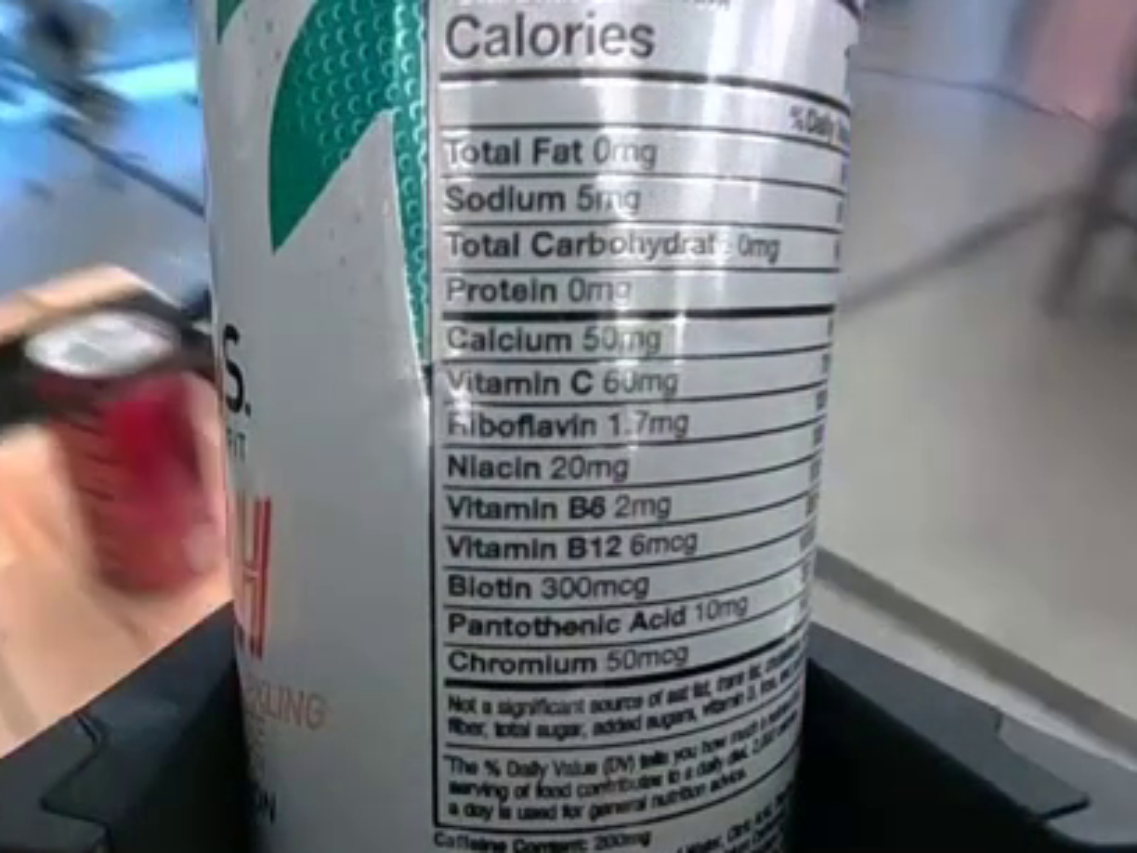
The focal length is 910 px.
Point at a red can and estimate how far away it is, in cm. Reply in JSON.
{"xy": [118, 394], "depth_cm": 37.1}
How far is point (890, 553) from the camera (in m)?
1.67
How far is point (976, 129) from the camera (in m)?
3.79
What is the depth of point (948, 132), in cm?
378.0
